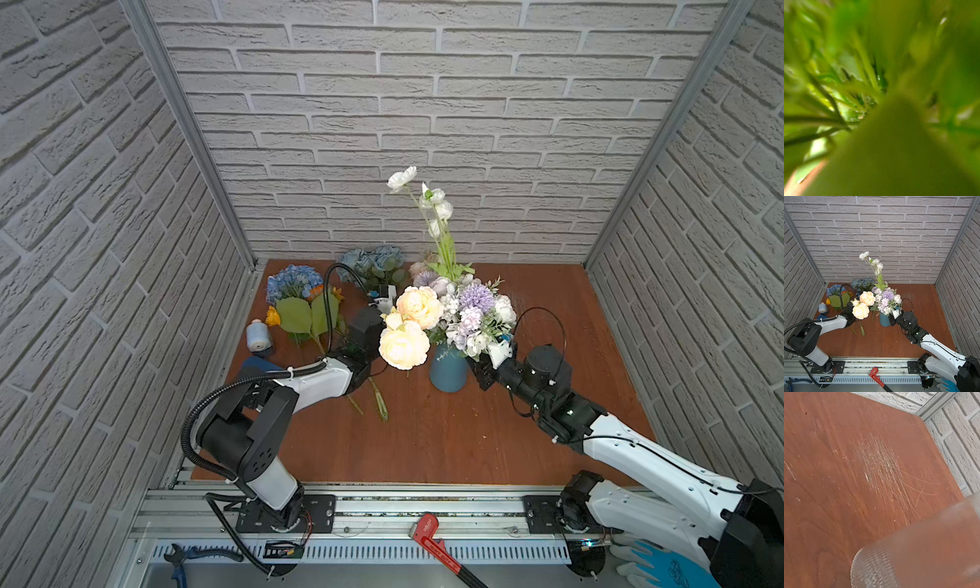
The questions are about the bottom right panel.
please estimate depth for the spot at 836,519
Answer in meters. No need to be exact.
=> The spot at 836,519 has a depth from the camera of 0.34 meters.
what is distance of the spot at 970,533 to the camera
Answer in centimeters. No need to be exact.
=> The spot at 970,533 lies at roughly 23 centimeters from the camera.
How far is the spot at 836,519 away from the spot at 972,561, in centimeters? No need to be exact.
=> Measured point to point, the spot at 836,519 and the spot at 972,561 are 18 centimeters apart.
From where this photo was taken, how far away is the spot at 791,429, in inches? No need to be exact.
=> The distance from the camera to the spot at 791,429 is 14 inches.
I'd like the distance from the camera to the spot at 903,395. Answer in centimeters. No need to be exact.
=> Relative to the camera, the spot at 903,395 sits at a depth of 68 centimeters.
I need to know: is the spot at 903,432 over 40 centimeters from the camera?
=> yes
